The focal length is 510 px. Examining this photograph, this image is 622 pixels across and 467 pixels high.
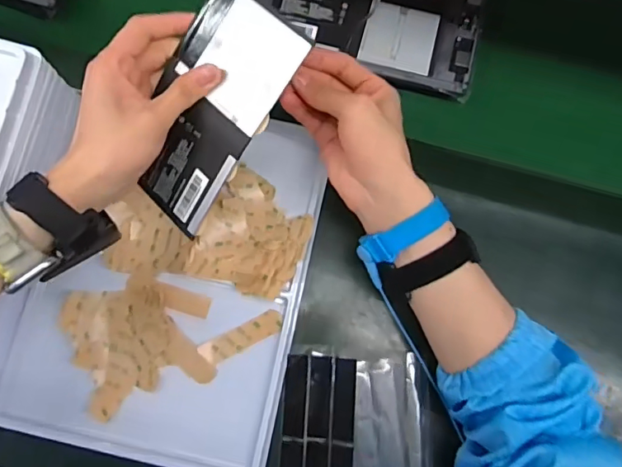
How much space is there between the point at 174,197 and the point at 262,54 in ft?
0.422

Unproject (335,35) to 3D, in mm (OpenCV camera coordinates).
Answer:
(24, -203, 508)

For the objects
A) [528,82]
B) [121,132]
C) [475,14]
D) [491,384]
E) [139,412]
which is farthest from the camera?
[528,82]

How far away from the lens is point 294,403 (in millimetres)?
470

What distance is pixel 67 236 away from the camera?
13.49 inches

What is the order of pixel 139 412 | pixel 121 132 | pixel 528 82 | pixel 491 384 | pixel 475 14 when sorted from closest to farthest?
pixel 121 132, pixel 491 384, pixel 139 412, pixel 475 14, pixel 528 82

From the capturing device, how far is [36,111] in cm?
41.4

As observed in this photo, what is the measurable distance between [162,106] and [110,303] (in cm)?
21.3

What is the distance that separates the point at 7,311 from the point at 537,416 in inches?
16.93

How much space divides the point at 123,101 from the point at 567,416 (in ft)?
1.250

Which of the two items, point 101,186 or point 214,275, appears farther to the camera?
point 214,275

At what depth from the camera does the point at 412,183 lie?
1.216 ft

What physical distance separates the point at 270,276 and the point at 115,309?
0.146 meters

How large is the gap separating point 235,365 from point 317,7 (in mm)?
362

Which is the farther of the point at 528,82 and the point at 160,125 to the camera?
the point at 528,82

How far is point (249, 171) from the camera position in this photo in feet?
1.572

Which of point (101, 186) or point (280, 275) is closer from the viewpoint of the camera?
point (101, 186)

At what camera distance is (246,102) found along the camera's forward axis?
35.0 centimetres

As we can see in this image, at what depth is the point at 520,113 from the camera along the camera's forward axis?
2.004ft

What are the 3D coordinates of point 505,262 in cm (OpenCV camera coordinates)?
(18.8, 2.7, 50.4)

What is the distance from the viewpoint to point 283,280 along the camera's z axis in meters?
0.470

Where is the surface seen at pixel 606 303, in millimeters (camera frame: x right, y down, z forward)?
(277, 63, 490)

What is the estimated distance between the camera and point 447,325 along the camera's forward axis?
0.396m
